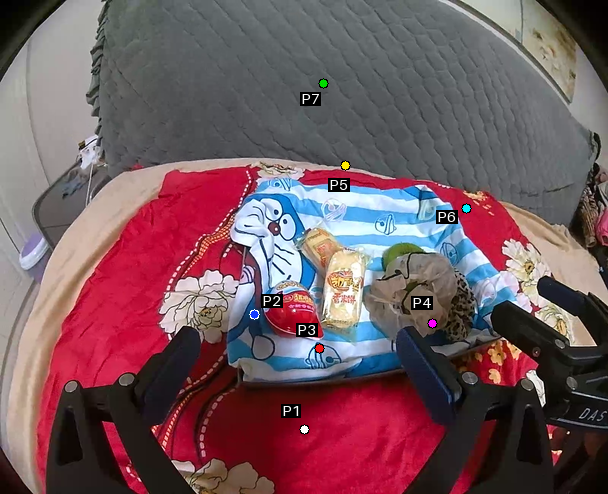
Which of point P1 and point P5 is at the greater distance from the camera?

point P5

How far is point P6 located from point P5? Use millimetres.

298 mm

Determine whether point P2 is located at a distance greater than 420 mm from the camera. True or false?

false

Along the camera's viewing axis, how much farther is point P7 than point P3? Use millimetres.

184 mm

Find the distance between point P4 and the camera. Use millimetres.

193 mm

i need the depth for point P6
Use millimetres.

404 mm

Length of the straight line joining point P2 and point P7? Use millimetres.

481 mm

